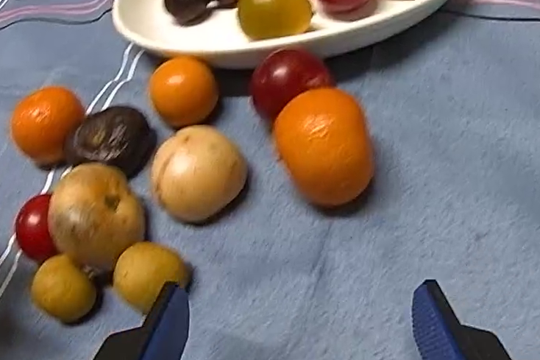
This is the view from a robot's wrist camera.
If this image were displayed normally, would the pale yellow fruit at (143, 267) show up on the right or left half? left
If your eyes travel up the frame, which of the pale yellow fruit at (143, 267) or the orange at (323, 141) is the final one they meet? the orange
If the orange at (323, 141) were pushed directly away from the pale yellow fruit at (143, 267), would it move to the right or left in the image? right
